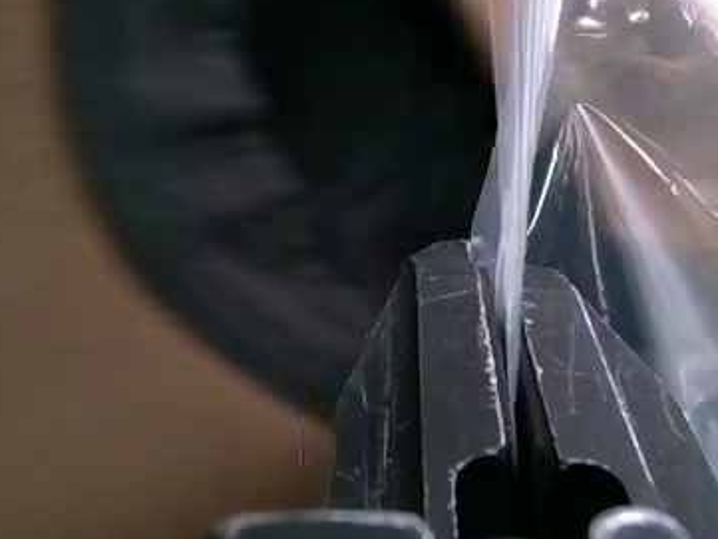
Query: Give an estimate of the distance between pixel x=498, y=315 and pixel x=76, y=38.
1. 13.9 centimetres
2. 7.6 centimetres
Result: 1
Query: In this photo, does pixel x=203, y=100 lie less than 40 centimetres from the point the shot was taken from?
1. Yes
2. No
Result: 1
Query: How much depth separates pixel x=643, y=424 from pixel x=223, y=307?
1. 11.2 centimetres
2. 20.7 centimetres
Result: 1
